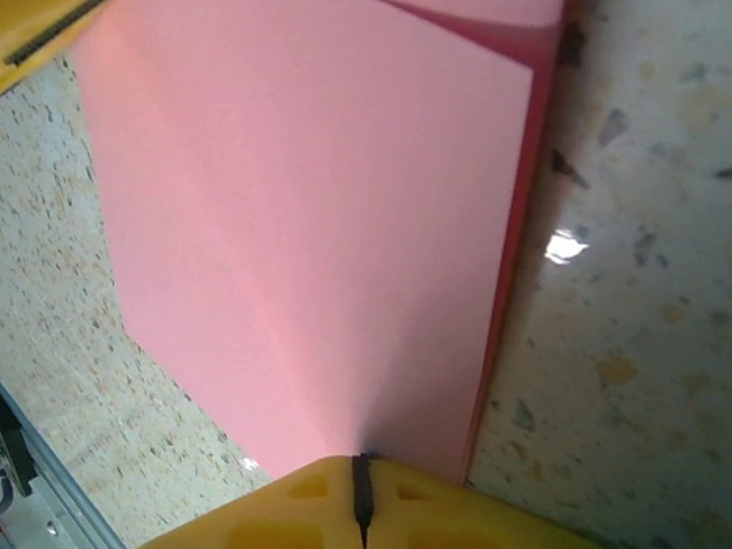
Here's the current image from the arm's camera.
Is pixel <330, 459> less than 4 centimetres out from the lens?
no
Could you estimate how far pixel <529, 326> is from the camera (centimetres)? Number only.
6.2
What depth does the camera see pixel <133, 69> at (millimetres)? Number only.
96
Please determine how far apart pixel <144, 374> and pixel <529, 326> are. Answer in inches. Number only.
4.6
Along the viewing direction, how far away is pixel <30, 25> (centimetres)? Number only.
7.7
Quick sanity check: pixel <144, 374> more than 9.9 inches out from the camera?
no
